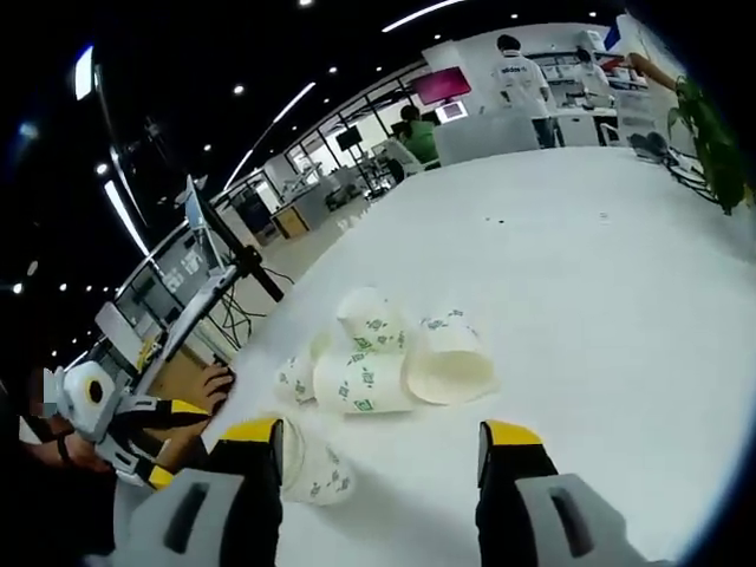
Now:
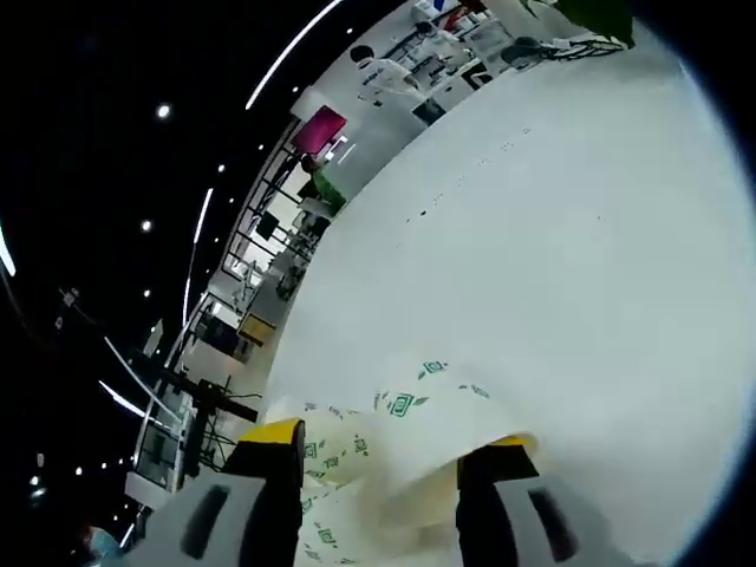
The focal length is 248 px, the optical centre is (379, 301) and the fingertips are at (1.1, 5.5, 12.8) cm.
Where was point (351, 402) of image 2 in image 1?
[396, 310]
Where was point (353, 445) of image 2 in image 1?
[398, 336]
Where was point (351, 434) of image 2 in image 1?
[398, 328]
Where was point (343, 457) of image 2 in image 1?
[389, 340]
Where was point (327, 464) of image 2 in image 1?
[378, 339]
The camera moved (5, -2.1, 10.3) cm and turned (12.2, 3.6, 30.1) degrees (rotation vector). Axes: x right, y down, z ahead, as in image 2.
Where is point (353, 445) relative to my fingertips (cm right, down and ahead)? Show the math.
Same point in image 1: (398, 336)
Lens distortion: too large to triangulate
Estimated depth ≈ 14.7 cm
Right of the camera ≈ -1.7 cm
Down from the camera ≈ 9.8 cm
Offset = (right, down, depth) - fingertips = (-1.7, 9.8, 14.7) - (1.1, 5.5, 12.8) = (-2.8, 4.3, 1.9) cm
If I closed now, would that point be between the fingertips? no
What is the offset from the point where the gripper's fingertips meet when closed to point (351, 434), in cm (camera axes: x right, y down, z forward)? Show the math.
Same point in image 1: (398, 328)
Lens distortion: too large to triangulate
Estimated depth ≈ 15.2 cm
Right of the camera ≈ -1.9 cm
Down from the camera ≈ 9.1 cm
Offset = (right, down, depth) - fingertips = (-1.9, 9.1, 15.2) - (1.1, 5.5, 12.8) = (-3.0, 3.6, 2.4) cm
If I closed now, would that point be between the fingertips? no
